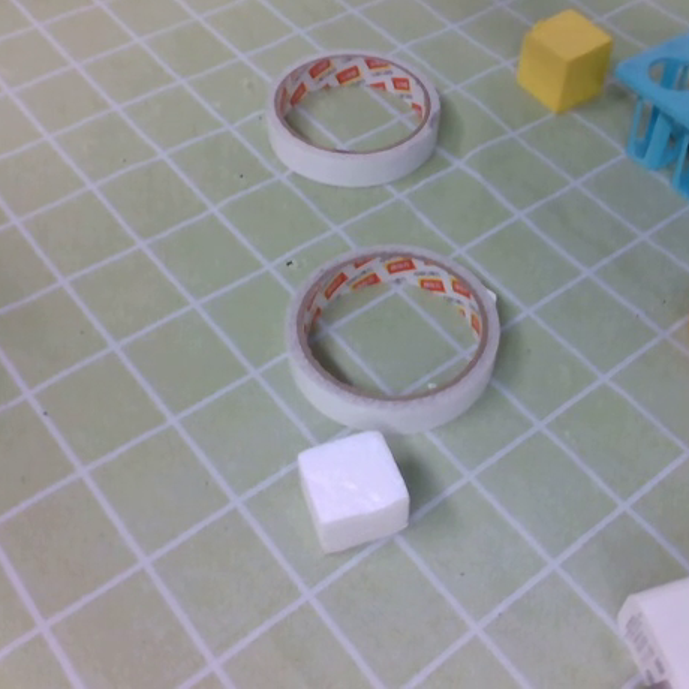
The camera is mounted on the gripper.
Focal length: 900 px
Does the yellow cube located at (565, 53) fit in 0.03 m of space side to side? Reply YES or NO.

NO

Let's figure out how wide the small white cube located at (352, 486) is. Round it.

That'd be about 0.04 m.

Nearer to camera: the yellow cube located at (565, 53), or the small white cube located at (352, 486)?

The small white cube is in front.

